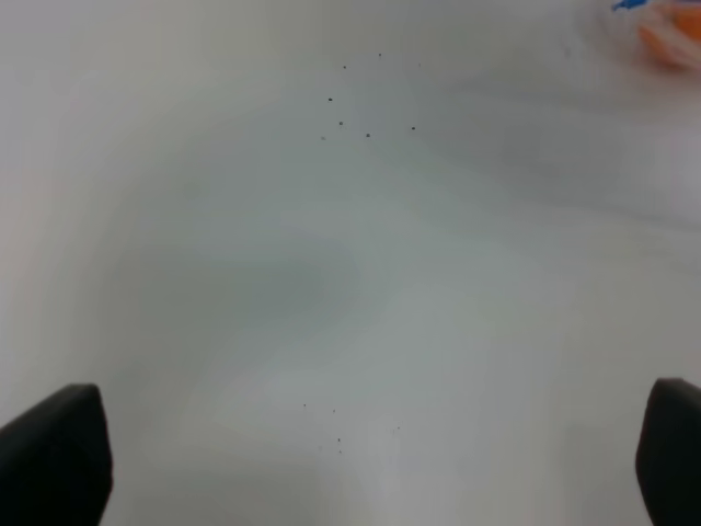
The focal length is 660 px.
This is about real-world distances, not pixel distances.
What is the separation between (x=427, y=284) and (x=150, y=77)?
0.895ft

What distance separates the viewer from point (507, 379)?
371 millimetres

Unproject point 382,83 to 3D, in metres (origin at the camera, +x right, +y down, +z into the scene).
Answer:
(0.024, -0.130, 0.494)

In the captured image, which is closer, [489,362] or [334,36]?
[489,362]

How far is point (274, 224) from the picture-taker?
43.4cm

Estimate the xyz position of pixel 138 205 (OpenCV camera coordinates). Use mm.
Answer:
(-141, -36, 447)

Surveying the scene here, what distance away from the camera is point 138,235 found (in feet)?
1.427

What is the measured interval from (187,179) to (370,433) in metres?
0.216

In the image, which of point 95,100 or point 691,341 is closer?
point 691,341

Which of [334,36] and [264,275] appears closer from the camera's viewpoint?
[264,275]

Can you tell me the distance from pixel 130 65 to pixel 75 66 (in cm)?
4.4

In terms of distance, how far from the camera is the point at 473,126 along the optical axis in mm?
469

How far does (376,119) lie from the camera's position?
0.476 meters

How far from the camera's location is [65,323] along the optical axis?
0.403 m

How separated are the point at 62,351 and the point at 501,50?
1.212 feet

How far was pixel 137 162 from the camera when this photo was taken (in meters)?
0.467

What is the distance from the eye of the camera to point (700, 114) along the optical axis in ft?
1.525

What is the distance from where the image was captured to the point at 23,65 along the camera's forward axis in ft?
1.716

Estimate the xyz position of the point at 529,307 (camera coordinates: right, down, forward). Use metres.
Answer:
(0.106, 0.028, 0.394)

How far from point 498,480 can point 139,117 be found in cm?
34.7

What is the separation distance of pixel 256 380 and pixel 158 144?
0.197 metres
